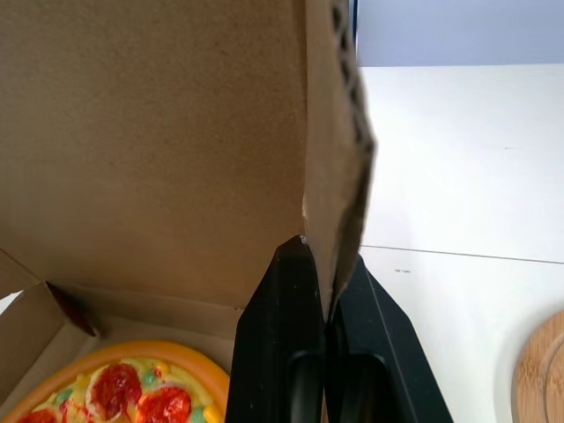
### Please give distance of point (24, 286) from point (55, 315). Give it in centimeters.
3.0 centimeters

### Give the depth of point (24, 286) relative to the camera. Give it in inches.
The depth is 9.6 inches.

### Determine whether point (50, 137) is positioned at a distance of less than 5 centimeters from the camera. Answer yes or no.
no

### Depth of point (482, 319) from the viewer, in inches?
9.6 inches or so.

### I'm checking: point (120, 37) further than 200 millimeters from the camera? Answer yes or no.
no

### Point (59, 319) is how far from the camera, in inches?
Looks like 10.2 inches.

